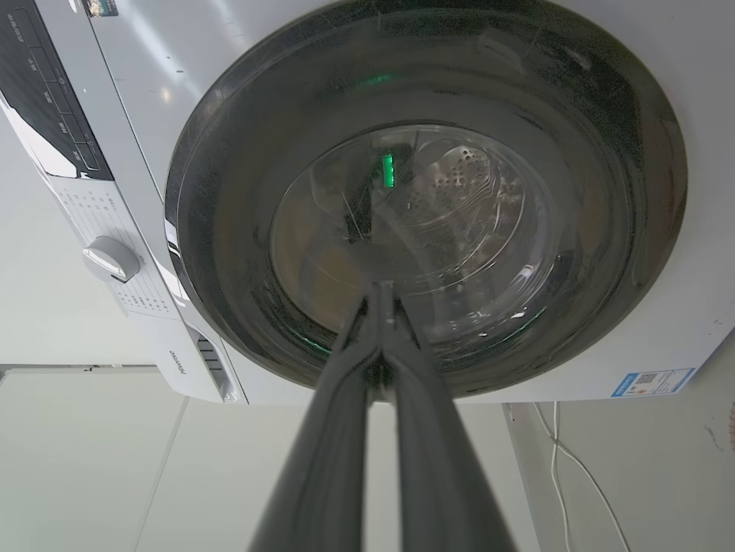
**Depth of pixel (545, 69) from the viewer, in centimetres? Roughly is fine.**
25

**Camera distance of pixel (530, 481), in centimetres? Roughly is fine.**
124

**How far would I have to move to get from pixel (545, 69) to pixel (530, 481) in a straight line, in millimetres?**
1365

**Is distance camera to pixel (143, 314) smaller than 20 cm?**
Nope

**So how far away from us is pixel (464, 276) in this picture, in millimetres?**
464

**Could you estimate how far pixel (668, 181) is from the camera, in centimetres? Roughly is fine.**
32

